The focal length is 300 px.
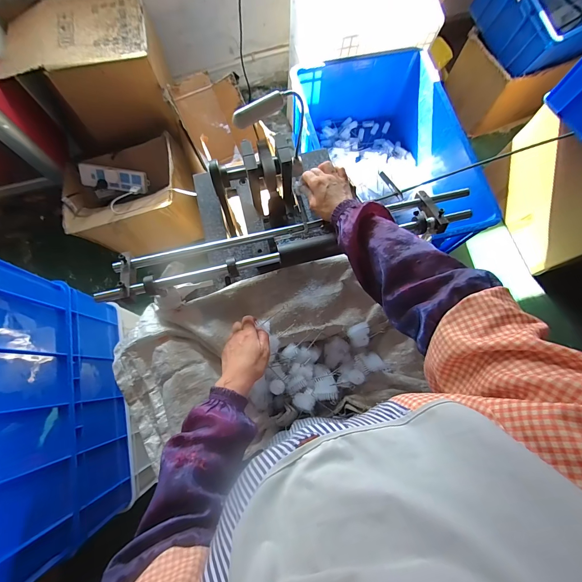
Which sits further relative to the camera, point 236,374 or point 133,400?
point 133,400

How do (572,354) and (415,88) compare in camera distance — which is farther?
(415,88)

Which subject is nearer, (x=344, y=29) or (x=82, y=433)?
(x=82, y=433)

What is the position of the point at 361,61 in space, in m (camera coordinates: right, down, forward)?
(0.213, -0.697, 0.918)

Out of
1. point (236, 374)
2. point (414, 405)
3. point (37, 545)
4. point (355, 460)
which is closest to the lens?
point (355, 460)

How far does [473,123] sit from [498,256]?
0.631 metres

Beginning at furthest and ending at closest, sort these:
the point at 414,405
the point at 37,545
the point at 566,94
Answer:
the point at 566,94 > the point at 37,545 > the point at 414,405

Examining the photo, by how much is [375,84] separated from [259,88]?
2.545 feet

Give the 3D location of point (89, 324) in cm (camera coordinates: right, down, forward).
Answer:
(-62.4, 10.5, 93.7)

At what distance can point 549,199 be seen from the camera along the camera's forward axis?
1.086 meters

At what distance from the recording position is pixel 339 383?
59.1 centimetres

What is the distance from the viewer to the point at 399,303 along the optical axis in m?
0.398

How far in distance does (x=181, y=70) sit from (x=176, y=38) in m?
0.112

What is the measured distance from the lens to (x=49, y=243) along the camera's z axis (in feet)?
4.500

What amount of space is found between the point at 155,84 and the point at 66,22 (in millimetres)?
300

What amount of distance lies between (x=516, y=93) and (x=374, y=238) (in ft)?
4.077

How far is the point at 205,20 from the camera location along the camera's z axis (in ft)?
4.013

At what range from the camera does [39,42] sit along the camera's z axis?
36.78 inches

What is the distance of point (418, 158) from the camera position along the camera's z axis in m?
1.004

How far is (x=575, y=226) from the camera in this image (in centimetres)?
106.1

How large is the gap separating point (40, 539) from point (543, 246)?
1707 millimetres

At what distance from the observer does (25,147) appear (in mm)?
1034

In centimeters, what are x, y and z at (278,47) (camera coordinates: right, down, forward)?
(-5.8, -110.6, 137.6)
